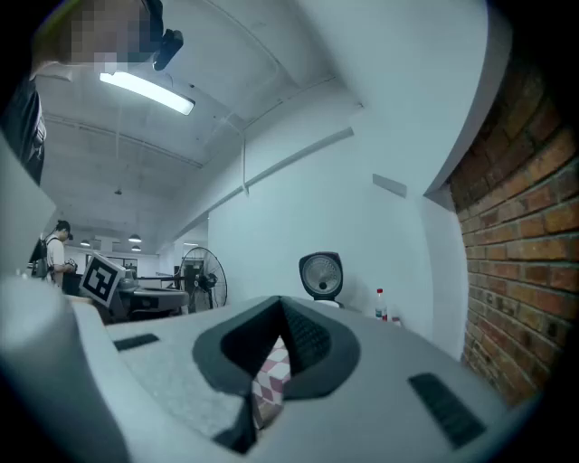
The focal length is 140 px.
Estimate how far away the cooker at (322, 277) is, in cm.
82.3
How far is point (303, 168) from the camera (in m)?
1.145
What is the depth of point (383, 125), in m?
0.631
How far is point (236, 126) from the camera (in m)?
1.646
